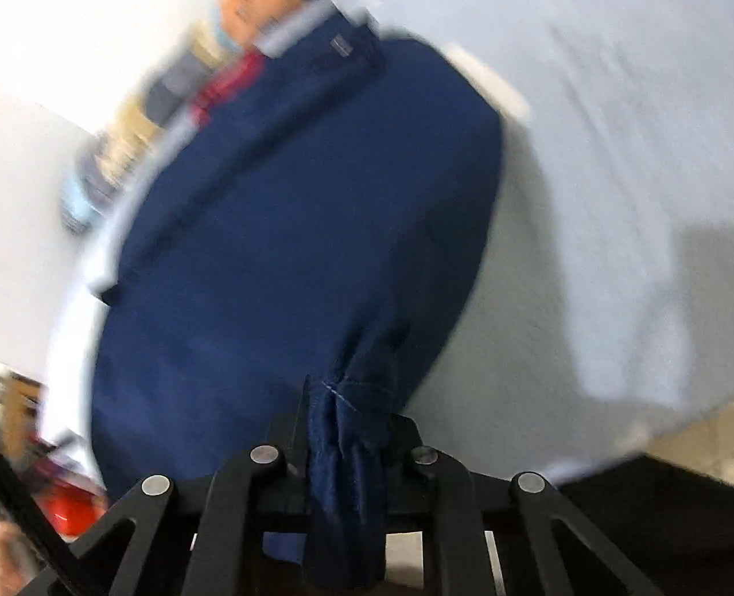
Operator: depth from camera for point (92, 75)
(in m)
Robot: 0.891
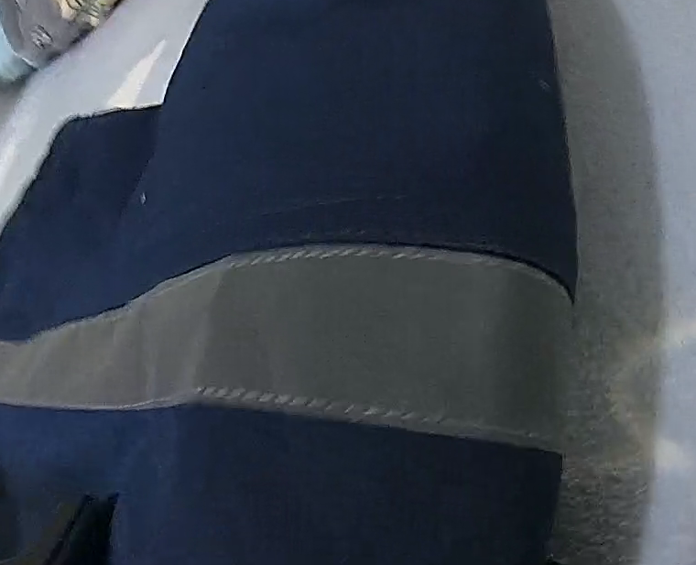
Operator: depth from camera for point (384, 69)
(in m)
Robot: 0.111
